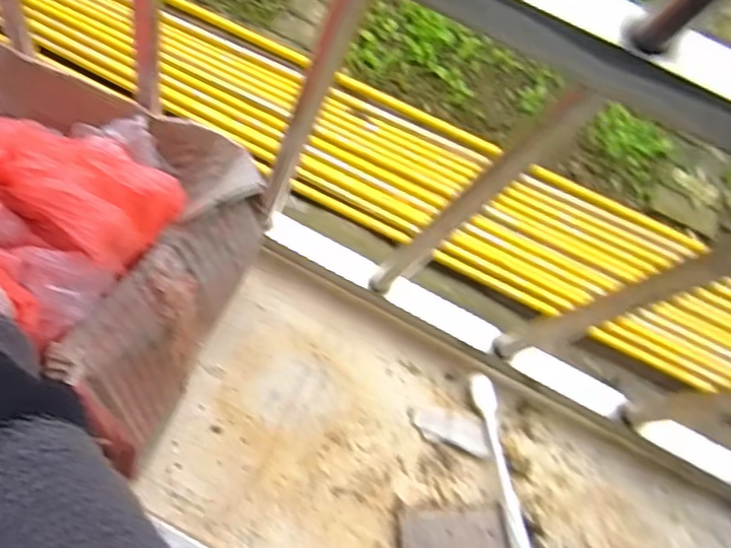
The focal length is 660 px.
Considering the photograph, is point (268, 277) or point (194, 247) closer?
point (194, 247)

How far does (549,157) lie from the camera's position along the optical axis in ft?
8.699

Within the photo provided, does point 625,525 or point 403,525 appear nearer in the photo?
point 403,525

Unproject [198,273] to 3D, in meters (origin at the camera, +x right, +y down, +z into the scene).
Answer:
(-0.104, 0.000, 0.396)

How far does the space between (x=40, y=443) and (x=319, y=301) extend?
1.147 feet

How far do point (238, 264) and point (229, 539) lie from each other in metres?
0.174

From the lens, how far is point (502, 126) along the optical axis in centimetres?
260.4

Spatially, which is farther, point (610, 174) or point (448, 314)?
point (610, 174)

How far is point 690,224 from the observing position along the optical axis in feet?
8.698

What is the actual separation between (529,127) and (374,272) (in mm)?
2228

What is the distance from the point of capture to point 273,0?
2.559 m

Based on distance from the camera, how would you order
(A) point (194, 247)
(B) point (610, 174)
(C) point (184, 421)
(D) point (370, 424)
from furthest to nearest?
(B) point (610, 174), (D) point (370, 424), (C) point (184, 421), (A) point (194, 247)

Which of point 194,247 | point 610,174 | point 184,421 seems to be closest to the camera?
point 194,247

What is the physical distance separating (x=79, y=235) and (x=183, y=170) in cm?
11.4

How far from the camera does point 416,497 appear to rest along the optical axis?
1.570 feet

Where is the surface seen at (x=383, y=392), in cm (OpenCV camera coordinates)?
(0.9, 8.7, 50.8)

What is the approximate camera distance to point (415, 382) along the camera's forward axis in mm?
520

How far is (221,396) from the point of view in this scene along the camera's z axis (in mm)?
457

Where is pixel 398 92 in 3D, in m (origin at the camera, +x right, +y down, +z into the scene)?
(0.113, -0.689, 2.504)

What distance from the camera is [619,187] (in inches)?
97.74

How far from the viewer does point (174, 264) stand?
0.379 meters

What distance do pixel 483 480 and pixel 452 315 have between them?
119 millimetres

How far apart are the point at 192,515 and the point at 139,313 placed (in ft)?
0.467
